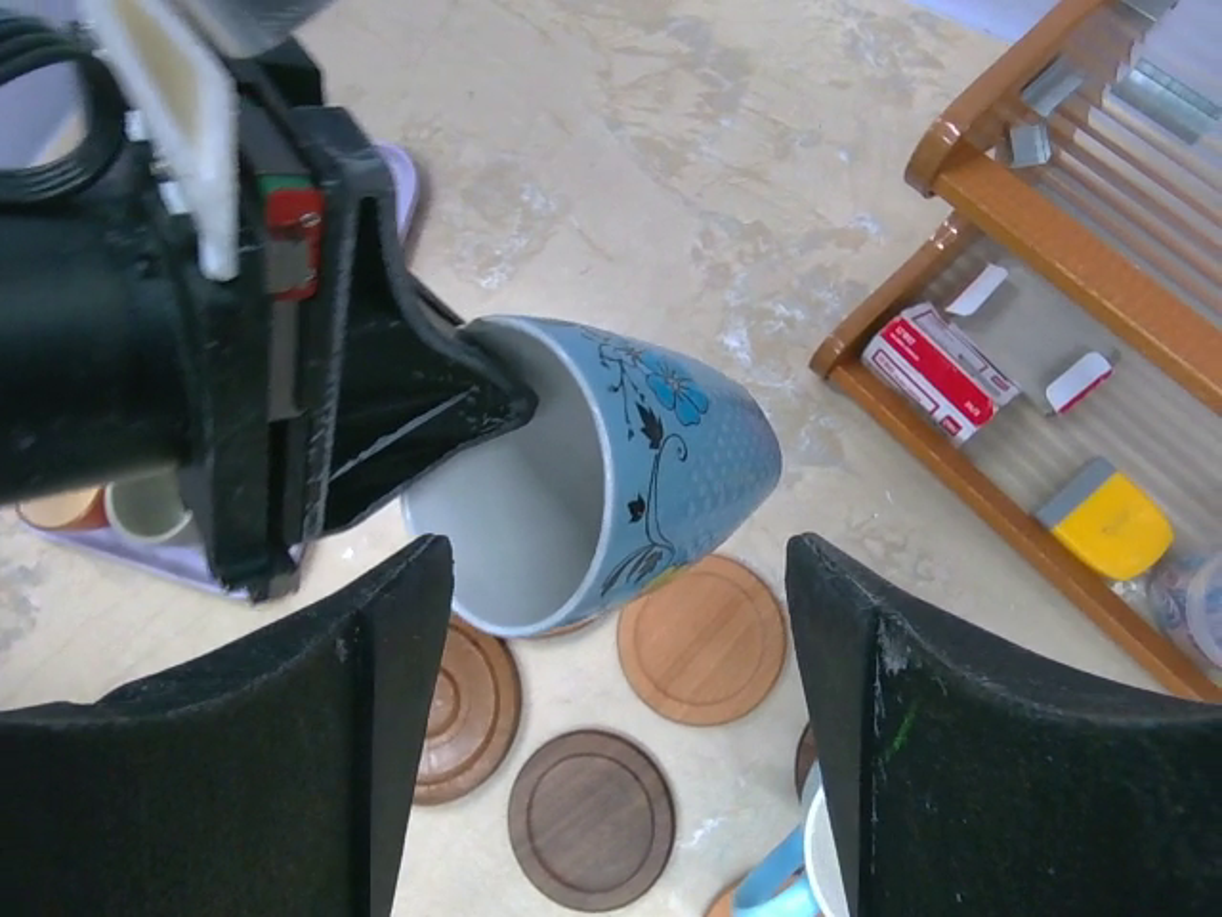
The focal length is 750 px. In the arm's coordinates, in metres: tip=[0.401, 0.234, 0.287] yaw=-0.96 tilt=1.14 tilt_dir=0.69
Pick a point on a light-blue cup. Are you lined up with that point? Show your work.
Light-blue cup: pixel (646, 453)
Where the gripper would land if lowered straight down: (642, 564)
Gap right in the image ~ 0.003 m
Gap up in the image ~ 0.024 m
Image right, in the arm's axes = (cos(yaw), sin(yaw)) = (cos(-0.96), sin(-0.96)) = (0.574, -0.819)
Image up, in the arm's axes = (-sin(yaw), cos(yaw)) = (0.819, 0.574)
Move = gap right * image right + gap up * image up = 0.003 * (0.574, -0.819) + 0.024 * (0.819, 0.574) = (0.021, 0.011) m
Target = tip + move = (0.401, 0.234) + (0.021, 0.011) = (0.422, 0.245) m
Length of the move = sqrt(0.021**2 + 0.011**2) = 0.024 m
Lined up (within 0.02 m)? 0.024 >= 0.02, so no
